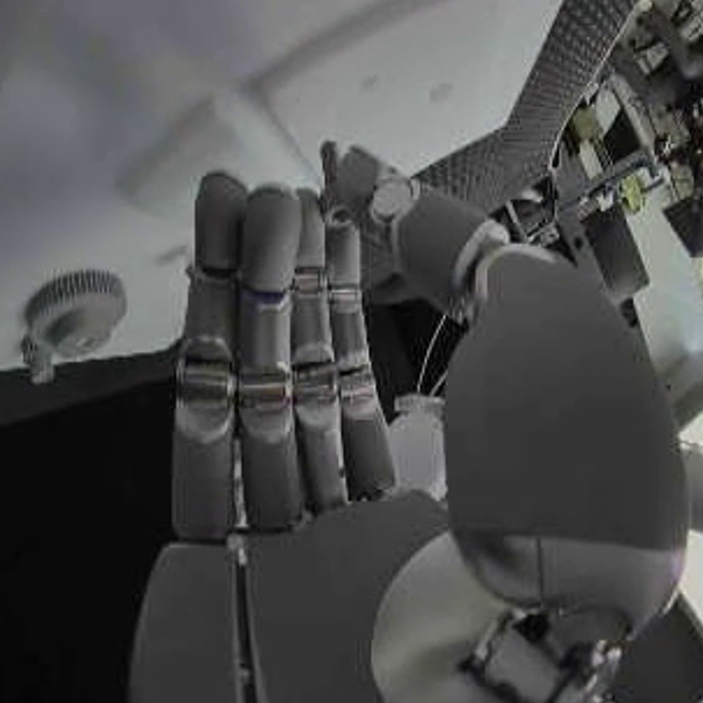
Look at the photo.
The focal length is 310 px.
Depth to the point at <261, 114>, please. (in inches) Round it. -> around 4 in
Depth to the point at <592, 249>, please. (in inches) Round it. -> around 39 in
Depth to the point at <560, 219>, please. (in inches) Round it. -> around 39 in
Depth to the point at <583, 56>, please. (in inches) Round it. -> around 6 in
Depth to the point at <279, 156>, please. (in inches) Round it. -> around 6 in
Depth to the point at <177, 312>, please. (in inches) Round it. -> around 10 in
